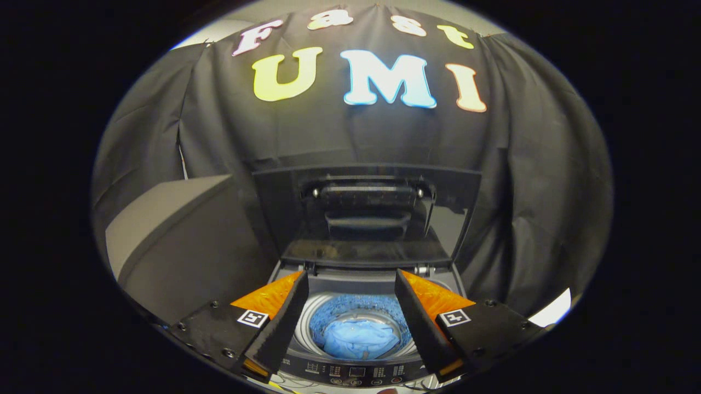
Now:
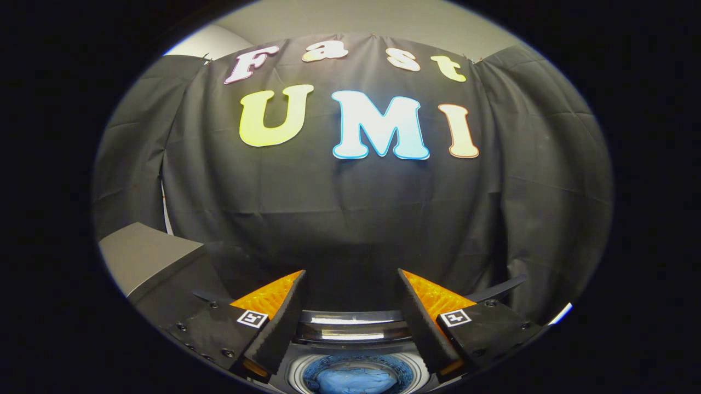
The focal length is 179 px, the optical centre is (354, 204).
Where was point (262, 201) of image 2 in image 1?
[279, 147]
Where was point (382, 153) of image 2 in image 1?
[390, 100]
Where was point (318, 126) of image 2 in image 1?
[329, 79]
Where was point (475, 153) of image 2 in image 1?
[483, 108]
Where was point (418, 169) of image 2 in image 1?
[425, 116]
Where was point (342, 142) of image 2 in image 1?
[351, 91]
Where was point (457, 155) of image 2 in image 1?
[464, 108]
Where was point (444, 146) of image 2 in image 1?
[452, 98]
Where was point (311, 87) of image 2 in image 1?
[320, 49]
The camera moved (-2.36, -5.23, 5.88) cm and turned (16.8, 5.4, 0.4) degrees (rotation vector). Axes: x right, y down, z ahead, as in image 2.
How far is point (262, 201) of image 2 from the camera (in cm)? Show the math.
In image 1: (279, 147)
Lens distortion: too large to triangulate
Estimated depth: about 59.1 cm
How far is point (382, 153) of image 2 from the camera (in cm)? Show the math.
In image 1: (390, 100)
Lens distortion: too large to triangulate
Estimated depth: about 57.5 cm
